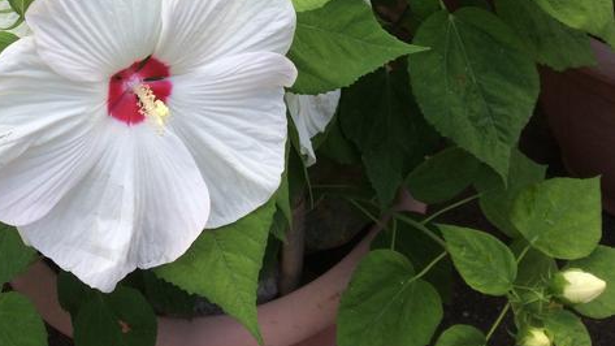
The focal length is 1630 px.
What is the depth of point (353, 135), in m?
1.51
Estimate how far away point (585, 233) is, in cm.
137.4
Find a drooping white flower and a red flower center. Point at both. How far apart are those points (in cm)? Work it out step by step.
Drooping white flower: at (135, 98), depth: about 104.1 cm
Red flower center: at (129, 85), depth: about 103.6 cm
Difference across the image: about 1.0 cm
Depth difference = 104.1 - 103.6 = 0.5 cm
Distance = sqrt(difference across the image^2 + depth difference^2) = sqrt(1.0^2 + 0.5^2) = 1.1 cm
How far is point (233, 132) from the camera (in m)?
1.04
